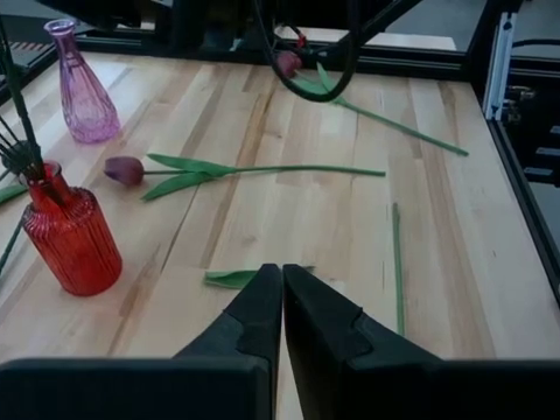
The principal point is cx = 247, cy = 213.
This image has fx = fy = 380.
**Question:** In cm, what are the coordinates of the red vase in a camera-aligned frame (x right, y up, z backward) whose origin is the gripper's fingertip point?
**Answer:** (-15.1, 0.8, -18.3)

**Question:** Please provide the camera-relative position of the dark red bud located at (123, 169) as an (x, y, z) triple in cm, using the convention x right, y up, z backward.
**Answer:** (-14.3, 5.0, -43.5)

